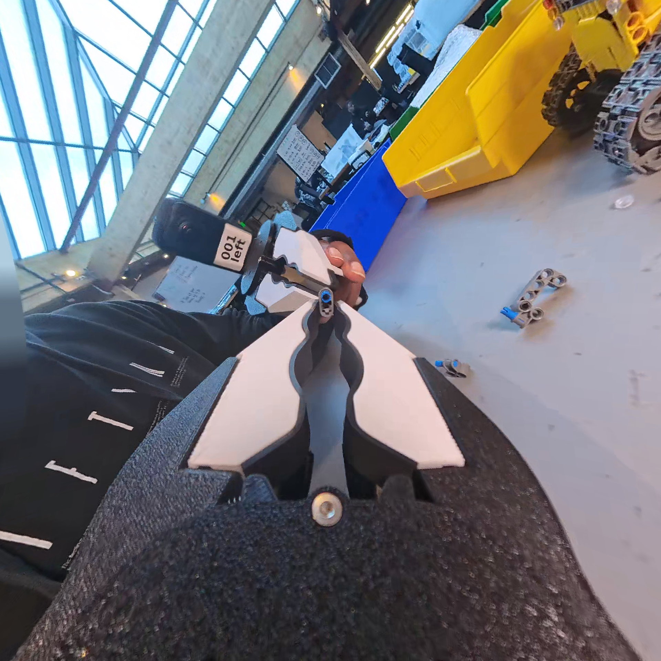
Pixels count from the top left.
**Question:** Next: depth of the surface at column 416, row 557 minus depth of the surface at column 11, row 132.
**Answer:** -3.68 m

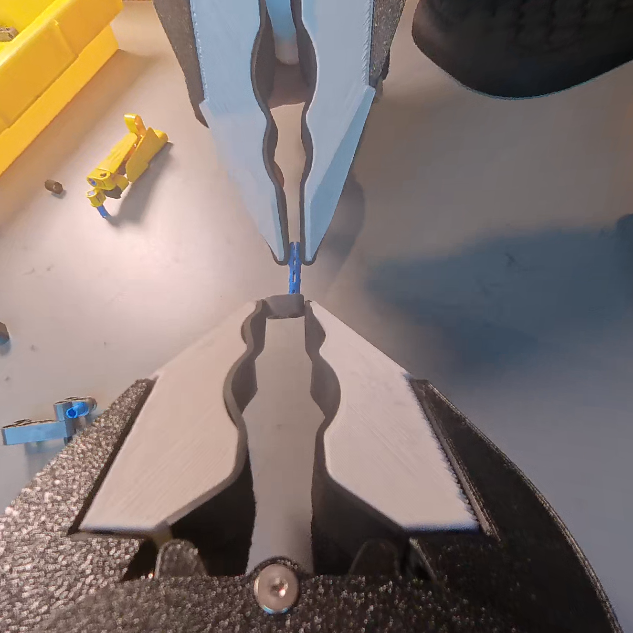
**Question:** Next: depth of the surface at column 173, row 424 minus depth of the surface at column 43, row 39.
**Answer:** -0.18 m

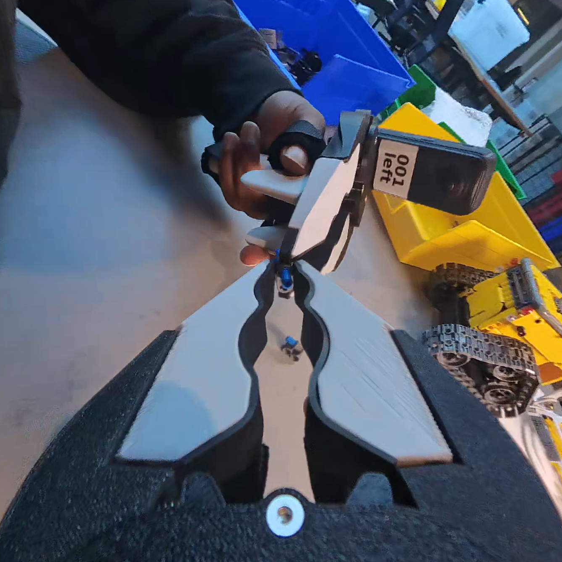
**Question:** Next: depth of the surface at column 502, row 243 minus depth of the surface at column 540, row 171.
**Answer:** -4.19 m

